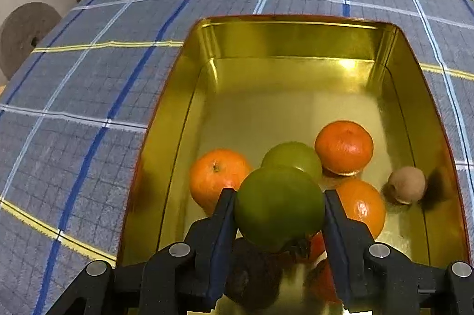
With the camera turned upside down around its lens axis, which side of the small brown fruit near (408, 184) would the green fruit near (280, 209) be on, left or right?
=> right
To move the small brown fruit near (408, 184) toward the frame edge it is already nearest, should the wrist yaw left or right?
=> left
